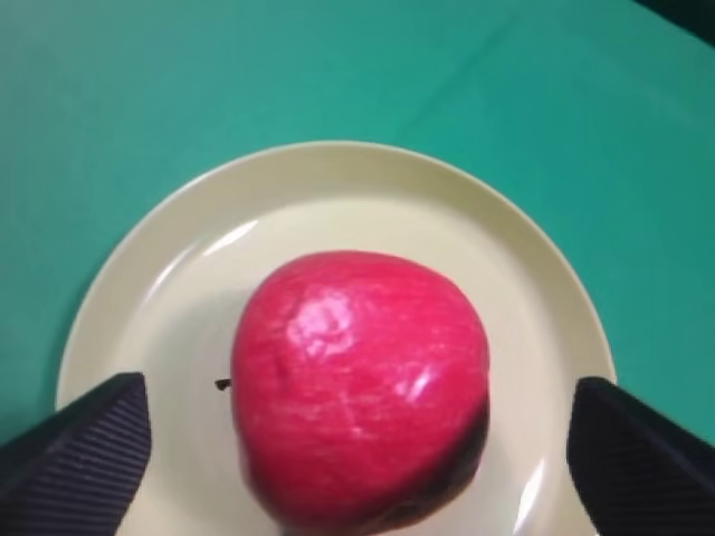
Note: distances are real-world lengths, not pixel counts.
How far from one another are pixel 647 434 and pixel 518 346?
0.106 meters

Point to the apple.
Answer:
[362, 385]

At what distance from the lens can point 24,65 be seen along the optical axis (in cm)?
23.8

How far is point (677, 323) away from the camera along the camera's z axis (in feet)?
0.687

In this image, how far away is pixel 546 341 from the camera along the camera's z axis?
196 millimetres

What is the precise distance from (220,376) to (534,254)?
0.118m

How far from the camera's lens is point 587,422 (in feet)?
0.337

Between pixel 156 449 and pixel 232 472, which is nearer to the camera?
pixel 156 449

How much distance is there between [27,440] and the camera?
0.089 m

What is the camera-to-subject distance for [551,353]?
0.194 metres

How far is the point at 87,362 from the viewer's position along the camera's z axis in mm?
172

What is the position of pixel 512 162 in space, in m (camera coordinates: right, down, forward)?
(0.067, -0.043, 0.235)

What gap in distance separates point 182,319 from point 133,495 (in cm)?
8.8

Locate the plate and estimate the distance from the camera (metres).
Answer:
(335,179), 0.213 metres

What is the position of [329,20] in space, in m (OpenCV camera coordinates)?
(-0.012, -0.116, 0.262)

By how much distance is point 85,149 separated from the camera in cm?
22.2

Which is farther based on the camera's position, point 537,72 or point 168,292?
point 537,72

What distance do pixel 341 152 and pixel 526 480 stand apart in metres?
0.132

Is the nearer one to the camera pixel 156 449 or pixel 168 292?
pixel 156 449
